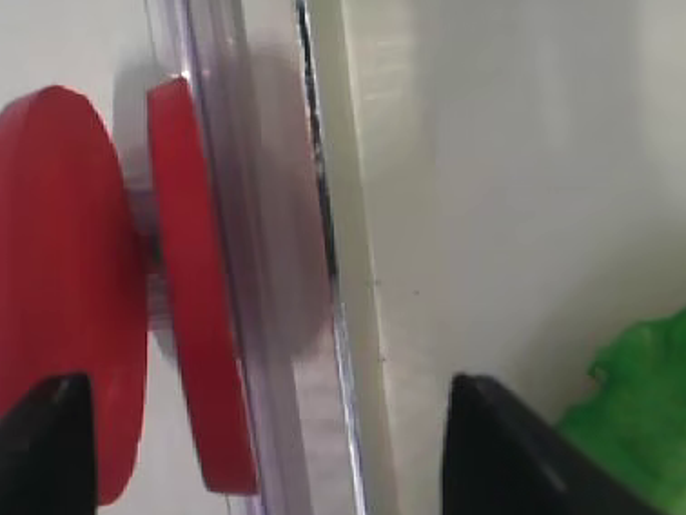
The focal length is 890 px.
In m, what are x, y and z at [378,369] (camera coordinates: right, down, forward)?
(0.009, 0.028, 0.225)

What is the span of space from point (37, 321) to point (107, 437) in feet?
0.108

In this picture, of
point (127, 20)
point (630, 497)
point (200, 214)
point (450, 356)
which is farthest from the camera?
point (450, 356)

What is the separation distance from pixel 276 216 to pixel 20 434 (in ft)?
0.410

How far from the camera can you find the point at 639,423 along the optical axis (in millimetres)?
209

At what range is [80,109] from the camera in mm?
176

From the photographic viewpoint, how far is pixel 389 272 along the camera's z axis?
0.722ft

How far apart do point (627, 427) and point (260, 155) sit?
103 millimetres

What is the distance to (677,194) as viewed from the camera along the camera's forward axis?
0.216 meters

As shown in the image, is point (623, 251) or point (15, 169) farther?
point (623, 251)

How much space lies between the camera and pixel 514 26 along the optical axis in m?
0.206

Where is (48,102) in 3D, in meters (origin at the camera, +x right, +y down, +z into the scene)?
(-0.054, -0.028, 0.157)

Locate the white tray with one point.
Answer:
(496, 84)

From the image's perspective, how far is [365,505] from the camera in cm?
23.2

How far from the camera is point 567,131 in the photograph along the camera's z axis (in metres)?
0.212

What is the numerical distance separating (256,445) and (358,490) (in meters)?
0.028

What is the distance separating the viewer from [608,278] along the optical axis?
0.221m

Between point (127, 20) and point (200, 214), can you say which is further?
point (127, 20)
